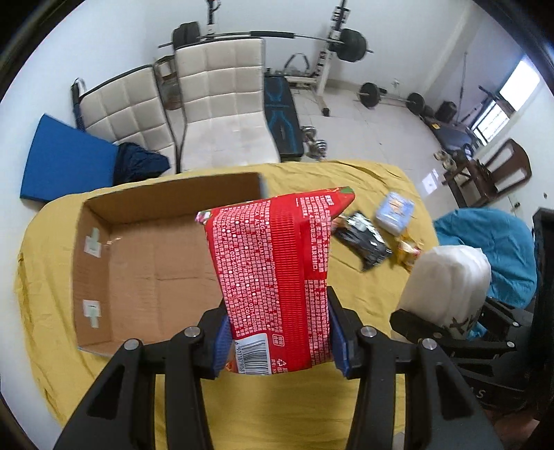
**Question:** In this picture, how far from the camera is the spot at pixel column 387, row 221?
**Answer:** 40.3 cm

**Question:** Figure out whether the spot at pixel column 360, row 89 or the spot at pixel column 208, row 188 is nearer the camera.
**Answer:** the spot at pixel column 208, row 188

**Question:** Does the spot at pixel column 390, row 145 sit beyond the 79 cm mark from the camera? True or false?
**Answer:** true

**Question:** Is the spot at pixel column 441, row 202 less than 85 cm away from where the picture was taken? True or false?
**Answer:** false

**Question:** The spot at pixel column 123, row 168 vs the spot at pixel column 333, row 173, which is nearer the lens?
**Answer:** the spot at pixel column 333, row 173

